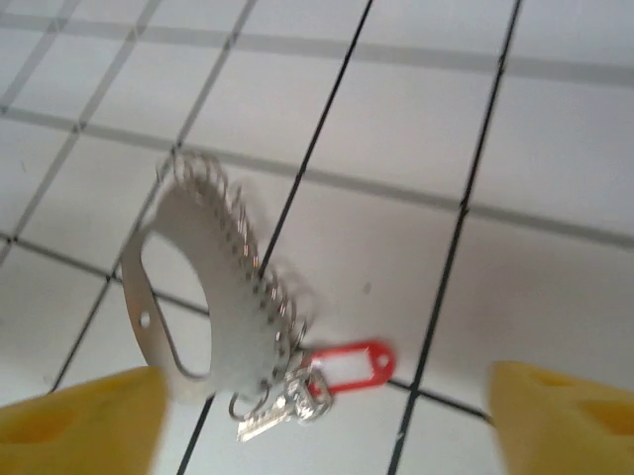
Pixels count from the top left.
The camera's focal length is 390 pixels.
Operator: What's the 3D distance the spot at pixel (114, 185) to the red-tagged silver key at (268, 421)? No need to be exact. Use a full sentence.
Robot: The vector from the spot at pixel (114, 185) to the red-tagged silver key at (268, 421) has a length of 20 cm.
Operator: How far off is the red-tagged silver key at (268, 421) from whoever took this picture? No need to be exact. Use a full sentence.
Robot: In this image, the depth of the red-tagged silver key at (268, 421) is roughly 20 cm.
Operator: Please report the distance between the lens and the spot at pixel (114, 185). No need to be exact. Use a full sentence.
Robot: The distance from the camera to the spot at pixel (114, 185) is 28 cm.
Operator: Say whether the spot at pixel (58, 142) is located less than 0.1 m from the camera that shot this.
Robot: no
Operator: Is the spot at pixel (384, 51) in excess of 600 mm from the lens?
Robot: no
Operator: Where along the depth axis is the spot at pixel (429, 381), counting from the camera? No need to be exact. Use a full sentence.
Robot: The distance between the lens and the spot at pixel (429, 381) is 19 cm.
